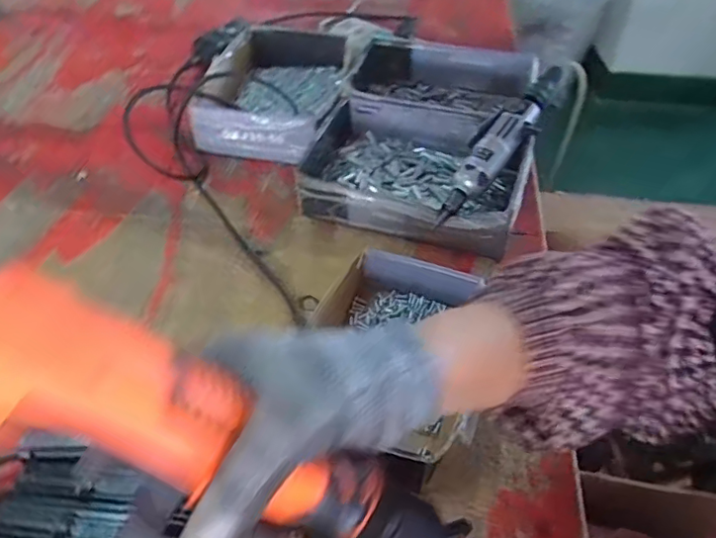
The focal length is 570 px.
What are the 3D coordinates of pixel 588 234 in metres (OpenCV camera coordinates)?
(0.306, -0.045, 0.761)

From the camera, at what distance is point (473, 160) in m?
0.614

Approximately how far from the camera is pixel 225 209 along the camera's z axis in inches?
27.12

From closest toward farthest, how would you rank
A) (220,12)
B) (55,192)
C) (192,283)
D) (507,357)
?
(507,357) → (192,283) → (55,192) → (220,12)

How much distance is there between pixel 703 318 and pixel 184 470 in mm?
272

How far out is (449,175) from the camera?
0.704 metres

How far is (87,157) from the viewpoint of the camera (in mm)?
742

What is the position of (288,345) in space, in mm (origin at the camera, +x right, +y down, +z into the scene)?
(-30, 33, 250)

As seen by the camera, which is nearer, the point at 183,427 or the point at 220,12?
the point at 183,427

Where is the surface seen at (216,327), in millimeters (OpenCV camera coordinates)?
(-139, 58, 563)

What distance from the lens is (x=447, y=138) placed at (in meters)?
0.728

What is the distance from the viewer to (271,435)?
8.32 inches

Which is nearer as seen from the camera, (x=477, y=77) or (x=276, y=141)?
(x=276, y=141)

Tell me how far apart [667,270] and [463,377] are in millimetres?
132

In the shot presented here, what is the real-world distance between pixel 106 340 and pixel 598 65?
2266mm

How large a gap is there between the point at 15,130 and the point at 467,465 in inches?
29.29

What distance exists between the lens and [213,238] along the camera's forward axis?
2.145 feet

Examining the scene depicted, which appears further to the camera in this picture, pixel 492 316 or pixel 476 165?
pixel 476 165

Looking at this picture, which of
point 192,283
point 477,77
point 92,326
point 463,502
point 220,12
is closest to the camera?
point 92,326

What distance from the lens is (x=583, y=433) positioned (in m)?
0.305

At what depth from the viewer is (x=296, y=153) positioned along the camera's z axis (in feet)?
2.430

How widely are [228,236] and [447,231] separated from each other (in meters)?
0.247

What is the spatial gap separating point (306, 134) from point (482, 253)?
272 millimetres
